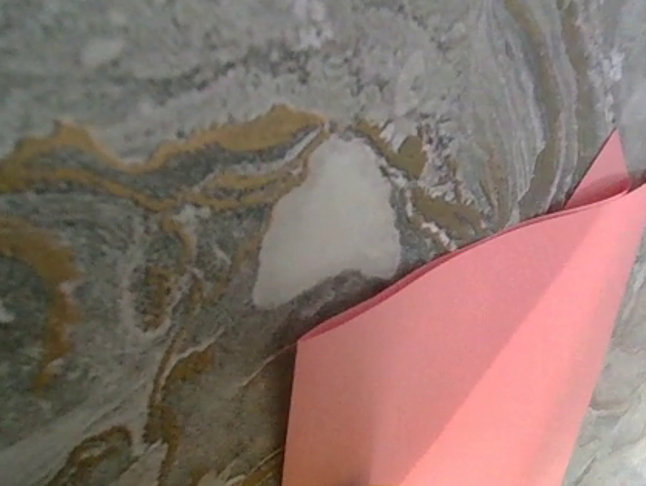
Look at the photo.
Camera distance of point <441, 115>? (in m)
0.070 m
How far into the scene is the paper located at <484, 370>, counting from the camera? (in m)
0.101 m
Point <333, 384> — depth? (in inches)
2.9 in
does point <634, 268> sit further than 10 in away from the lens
nope
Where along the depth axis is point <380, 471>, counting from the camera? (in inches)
3.5 in
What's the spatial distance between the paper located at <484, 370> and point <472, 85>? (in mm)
51 mm
